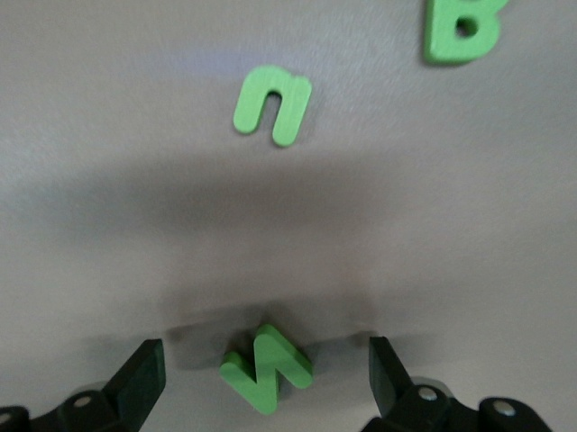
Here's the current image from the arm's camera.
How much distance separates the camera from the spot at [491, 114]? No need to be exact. About 13 cm.
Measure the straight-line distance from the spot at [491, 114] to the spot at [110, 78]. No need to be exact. About 14 cm.
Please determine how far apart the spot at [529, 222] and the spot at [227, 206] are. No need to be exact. About 12 cm.
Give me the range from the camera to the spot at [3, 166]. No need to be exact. About 13 cm.
